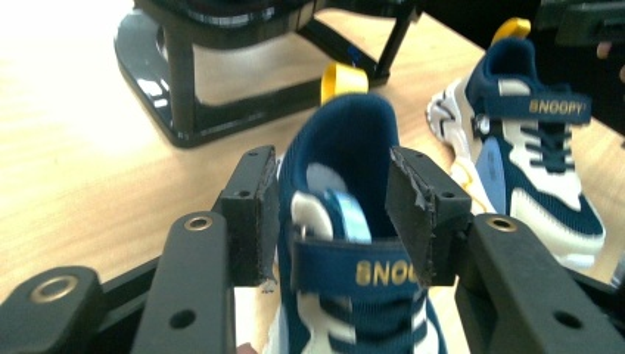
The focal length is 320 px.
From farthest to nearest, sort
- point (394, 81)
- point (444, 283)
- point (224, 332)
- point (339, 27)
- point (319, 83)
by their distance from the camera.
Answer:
point (339, 27) → point (394, 81) → point (319, 83) → point (444, 283) → point (224, 332)

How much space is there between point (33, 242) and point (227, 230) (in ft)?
0.57

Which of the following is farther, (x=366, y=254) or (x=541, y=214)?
(x=541, y=214)

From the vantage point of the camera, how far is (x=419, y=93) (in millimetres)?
398

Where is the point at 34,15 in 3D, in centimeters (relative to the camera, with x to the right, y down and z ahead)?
(-27.1, -15.7, 31.1)

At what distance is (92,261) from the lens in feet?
0.59

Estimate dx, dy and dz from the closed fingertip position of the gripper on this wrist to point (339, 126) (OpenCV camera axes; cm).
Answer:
(1.0, -2.2, 6.2)

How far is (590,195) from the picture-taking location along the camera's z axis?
0.34 metres

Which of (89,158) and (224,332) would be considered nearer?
(224,332)

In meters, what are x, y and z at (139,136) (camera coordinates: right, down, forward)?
(-0.134, -0.031, 0.246)

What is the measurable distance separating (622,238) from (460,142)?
0.18 metres

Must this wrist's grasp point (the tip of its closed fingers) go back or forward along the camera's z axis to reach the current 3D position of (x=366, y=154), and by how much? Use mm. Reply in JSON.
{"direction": "forward", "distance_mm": 76}

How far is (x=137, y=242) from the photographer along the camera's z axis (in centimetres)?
19.3

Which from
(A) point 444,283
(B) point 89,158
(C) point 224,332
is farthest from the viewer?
(B) point 89,158

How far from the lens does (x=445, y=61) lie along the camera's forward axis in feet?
1.58

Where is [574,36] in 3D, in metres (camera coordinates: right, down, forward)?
(0.184, -0.099, 0.223)

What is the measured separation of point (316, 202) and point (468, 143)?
22.5 centimetres

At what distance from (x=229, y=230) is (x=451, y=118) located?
305 mm

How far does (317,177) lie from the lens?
0.18m

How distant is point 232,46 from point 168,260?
165 mm

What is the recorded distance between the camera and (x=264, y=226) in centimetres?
8.3

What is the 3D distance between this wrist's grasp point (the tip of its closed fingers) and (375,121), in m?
0.07

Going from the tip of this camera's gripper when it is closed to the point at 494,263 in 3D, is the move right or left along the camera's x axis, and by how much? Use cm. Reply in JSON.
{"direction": "right", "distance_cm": 2.9}

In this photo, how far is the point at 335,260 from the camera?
114 mm

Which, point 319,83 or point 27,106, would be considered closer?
point 27,106

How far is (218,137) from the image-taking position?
0.26 metres

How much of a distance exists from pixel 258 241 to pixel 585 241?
25.1 cm
